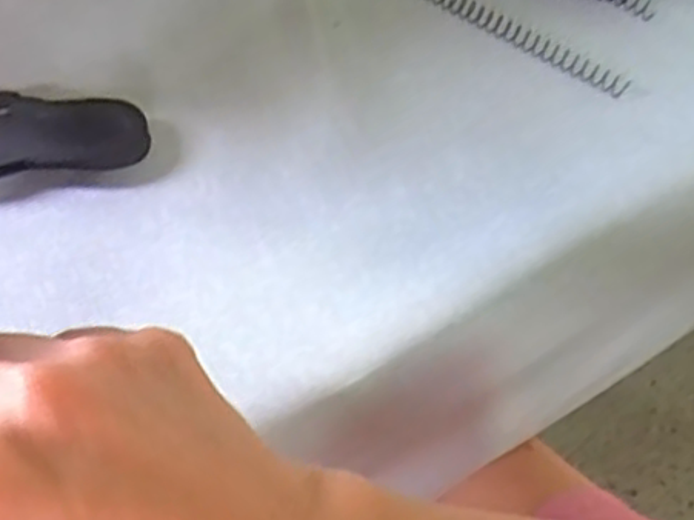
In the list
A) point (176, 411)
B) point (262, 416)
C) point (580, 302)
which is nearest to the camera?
point (176, 411)

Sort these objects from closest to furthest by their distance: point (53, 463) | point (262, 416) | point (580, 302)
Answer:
point (53, 463), point (262, 416), point (580, 302)

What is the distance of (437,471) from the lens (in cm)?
48.6

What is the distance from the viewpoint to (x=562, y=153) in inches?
18.09

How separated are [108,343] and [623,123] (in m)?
0.35

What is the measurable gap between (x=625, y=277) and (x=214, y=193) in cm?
23.3

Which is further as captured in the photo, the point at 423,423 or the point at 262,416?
the point at 423,423

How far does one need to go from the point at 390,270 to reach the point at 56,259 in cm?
15.8

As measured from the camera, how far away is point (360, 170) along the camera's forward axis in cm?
44.9

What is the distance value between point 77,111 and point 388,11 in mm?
188

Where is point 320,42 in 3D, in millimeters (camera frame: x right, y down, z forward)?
(-15, -125, 503)

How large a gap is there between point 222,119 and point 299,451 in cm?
18.7

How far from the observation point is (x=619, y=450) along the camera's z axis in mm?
1202

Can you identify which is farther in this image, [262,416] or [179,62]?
[179,62]

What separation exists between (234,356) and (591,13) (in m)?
0.30

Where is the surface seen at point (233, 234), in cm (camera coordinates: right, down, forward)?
(-5.5, -1.2, 42.7)

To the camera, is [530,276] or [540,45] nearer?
[530,276]

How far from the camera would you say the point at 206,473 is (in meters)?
0.19

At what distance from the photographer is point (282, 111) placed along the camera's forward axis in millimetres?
471

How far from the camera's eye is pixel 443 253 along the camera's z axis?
42.5 centimetres

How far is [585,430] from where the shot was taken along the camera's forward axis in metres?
1.21

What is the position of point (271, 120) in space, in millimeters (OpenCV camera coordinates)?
(-40, -74, 468)

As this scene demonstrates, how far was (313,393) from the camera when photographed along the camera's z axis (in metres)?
0.38
